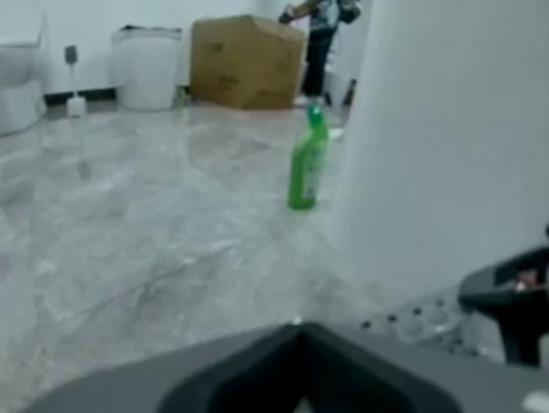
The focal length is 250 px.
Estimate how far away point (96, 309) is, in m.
0.268
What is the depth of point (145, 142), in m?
0.844
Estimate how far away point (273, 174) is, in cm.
74.0
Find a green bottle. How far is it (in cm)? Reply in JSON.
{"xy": [309, 155], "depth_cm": 52.7}
